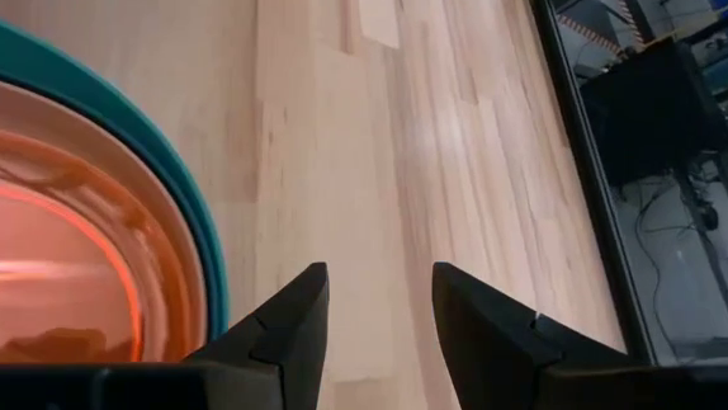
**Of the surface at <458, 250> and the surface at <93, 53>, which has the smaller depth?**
The surface at <93, 53>

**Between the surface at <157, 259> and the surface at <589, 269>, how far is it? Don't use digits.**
Four hundred fifteen millimetres

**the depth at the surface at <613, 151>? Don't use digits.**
Two thousand two hundred sixty-two millimetres

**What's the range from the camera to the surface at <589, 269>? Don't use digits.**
Four hundred thirty-three millimetres

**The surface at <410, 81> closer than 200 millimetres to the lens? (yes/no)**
No

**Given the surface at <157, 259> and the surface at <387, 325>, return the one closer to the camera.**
The surface at <157, 259>

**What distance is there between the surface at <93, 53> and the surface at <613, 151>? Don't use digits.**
Two thousand five hundred thirty-eight millimetres

